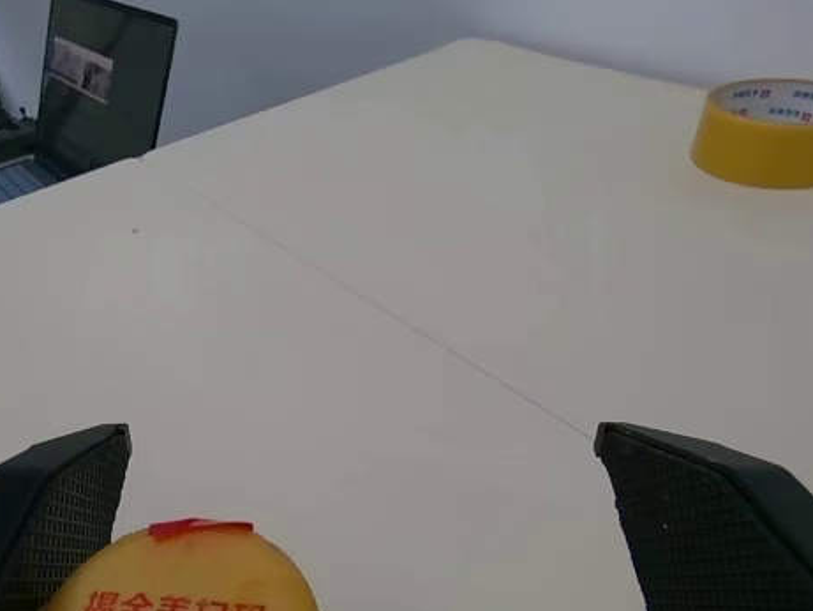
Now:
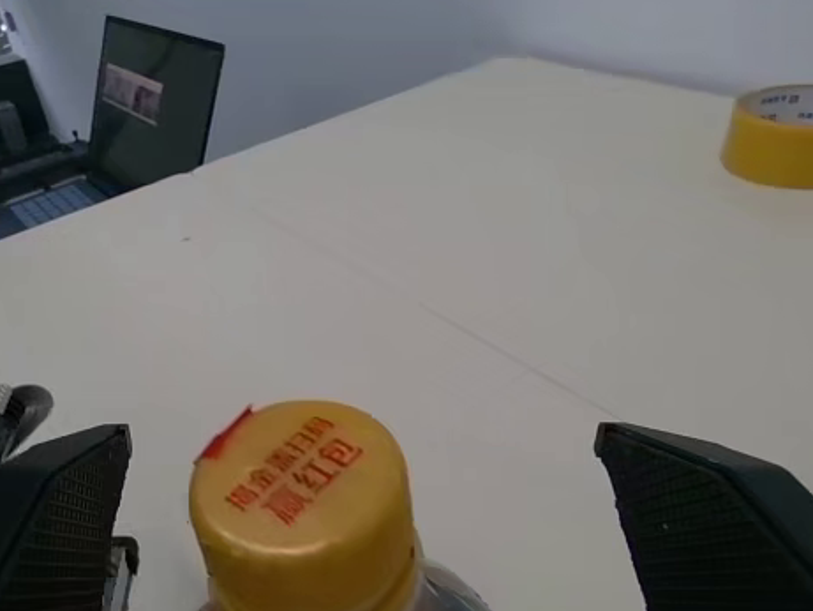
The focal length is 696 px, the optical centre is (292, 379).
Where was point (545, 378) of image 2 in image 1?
[510, 393]
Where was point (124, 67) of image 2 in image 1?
[72, 42]
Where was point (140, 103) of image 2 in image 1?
[89, 80]
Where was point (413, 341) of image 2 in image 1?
[371, 349]
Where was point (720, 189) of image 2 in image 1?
[691, 187]
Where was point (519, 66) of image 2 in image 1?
[486, 50]
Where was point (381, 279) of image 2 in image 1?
[339, 279]
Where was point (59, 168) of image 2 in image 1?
[5, 147]
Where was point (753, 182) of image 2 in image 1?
[724, 180]
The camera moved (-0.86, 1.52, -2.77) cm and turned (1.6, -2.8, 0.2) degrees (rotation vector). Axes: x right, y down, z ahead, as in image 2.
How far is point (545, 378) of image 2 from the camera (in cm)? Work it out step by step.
In image 1: (510, 393)
Lens distortion: small
Without the rotation = (510, 393) rotated by (-1.6, 2.8, -0.2) degrees = (548, 412)
Shift in y = 412 - 378 = 34 px
Pixels from centre = 412 - 379 = 33 px
Depth = (focal length * move down - pixels from centre * move ahead) / shift = (696 * 1.52 - 33 * (-2.77)) / 34 = (1057.92 - (-91.41)) / 34 = 1149.33 / 34 = 33.8 cm
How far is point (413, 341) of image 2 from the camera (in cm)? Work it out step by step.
In image 1: (371, 349)
Lens distortion: small
Without the rotation = (371, 349) rotated by (-1.6, 2.8, -0.2) degrees = (406, 368)
Shift in y = 368 - 341 = 27 px
Pixels from centre = 368 - 379 = -11 px
Depth = (focal length * move down - pixels from centre * move ahead) / shift = (696 * 1.52 - (-11) * (-2.77)) / 27 = (1057.92 - 30.47) / 27 = 1027.45 / 27 = 38.1 cm
